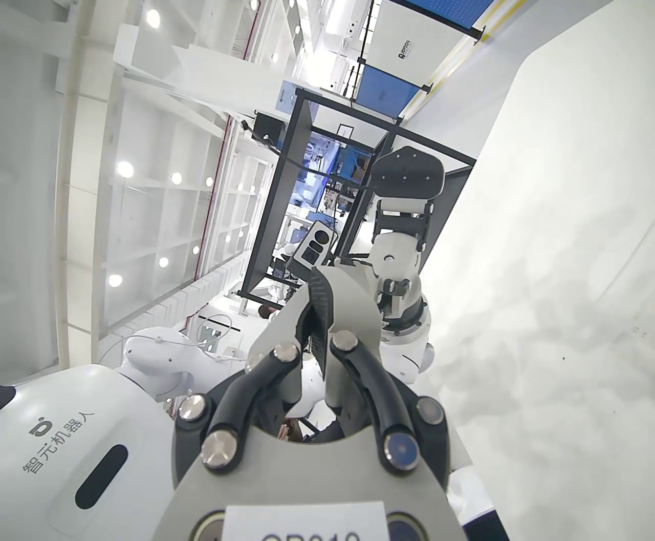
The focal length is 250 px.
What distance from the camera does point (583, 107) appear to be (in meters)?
0.287

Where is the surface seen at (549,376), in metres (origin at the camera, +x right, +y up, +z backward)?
(0.221, -0.114, -0.234)

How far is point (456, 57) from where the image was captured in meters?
2.267

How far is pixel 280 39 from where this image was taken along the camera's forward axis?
161.49 inches

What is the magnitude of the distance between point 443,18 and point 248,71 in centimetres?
212.2

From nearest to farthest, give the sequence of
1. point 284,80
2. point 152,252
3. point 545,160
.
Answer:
point 545,160, point 284,80, point 152,252

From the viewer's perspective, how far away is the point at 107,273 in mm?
2965

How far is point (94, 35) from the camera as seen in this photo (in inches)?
75.15

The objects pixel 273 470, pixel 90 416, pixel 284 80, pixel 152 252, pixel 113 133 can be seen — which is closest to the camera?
pixel 273 470

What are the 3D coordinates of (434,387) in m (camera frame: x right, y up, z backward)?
(0.176, -0.202, -0.399)

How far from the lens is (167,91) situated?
2850mm

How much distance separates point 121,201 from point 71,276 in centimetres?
98.1

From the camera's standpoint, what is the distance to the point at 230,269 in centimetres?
510.5

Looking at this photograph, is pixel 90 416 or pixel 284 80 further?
pixel 284 80

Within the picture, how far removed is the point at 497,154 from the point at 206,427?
0.563 m

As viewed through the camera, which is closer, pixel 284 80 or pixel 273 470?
pixel 273 470

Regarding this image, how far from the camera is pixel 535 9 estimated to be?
131.2 cm

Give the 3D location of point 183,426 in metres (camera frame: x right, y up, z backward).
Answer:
(-0.037, -0.043, -0.062)

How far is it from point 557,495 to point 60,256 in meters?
3.687

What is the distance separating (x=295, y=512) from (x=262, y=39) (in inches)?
199.49

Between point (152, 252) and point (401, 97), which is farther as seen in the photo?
point (152, 252)

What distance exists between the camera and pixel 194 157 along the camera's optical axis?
3.781 metres

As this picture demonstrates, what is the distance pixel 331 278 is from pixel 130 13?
345.2cm
